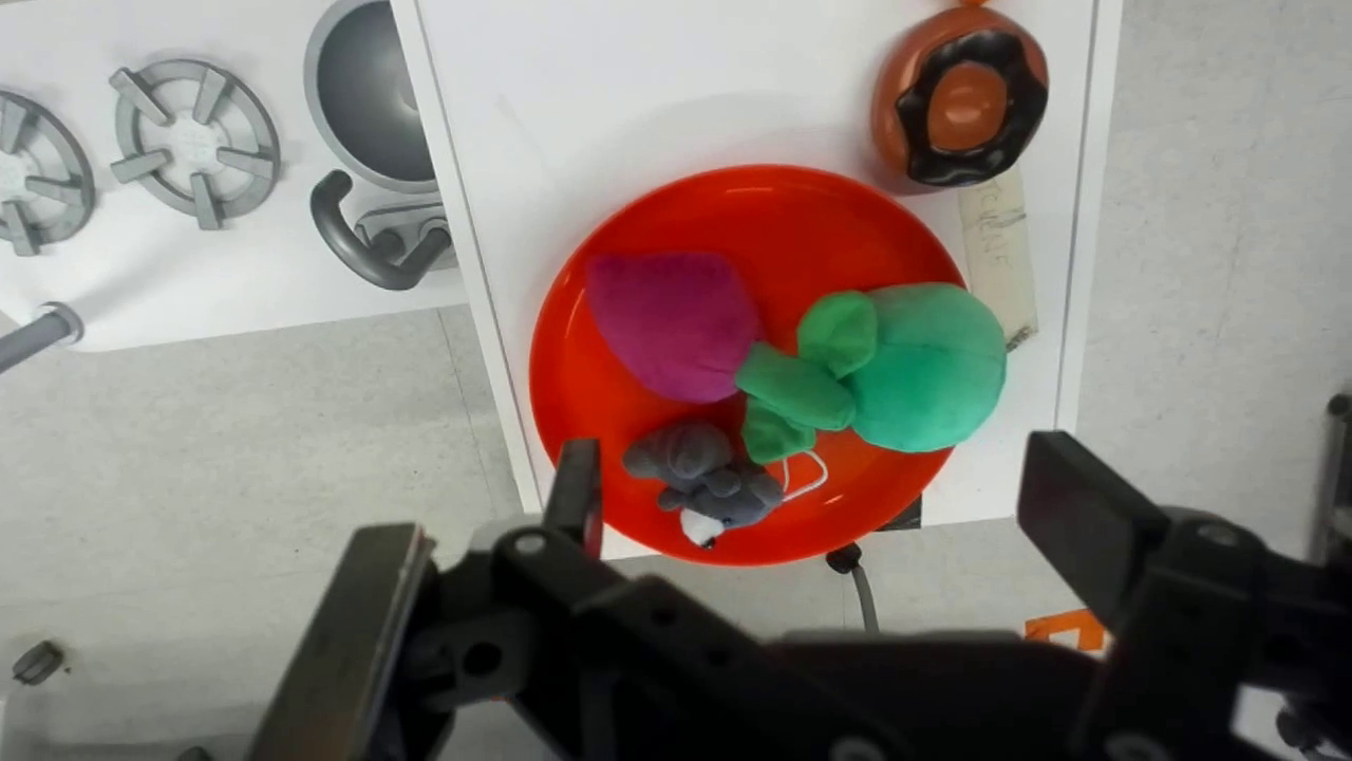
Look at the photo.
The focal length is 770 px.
Q1. What's the end-to-end length of the green plush toy at pixel (894, 373)? Reply in plain English.
A1. At full length, the green plush toy at pixel (894, 373) measures close to 97 mm.

Q2. Any idea how wide the magenta plush at pixel (669, 299) is? Reply in plain English.
A2. The real width of the magenta plush at pixel (669, 299) is roughly 61 mm.

Q3. How far would I have to move to get from the magenta plush at pixel (669, 299) to the green plush toy at pixel (894, 373) in a straight line? Reply in plain English.
A3. The 3D distance between the magenta plush at pixel (669, 299) and the green plush toy at pixel (894, 373) comes to 86 mm.

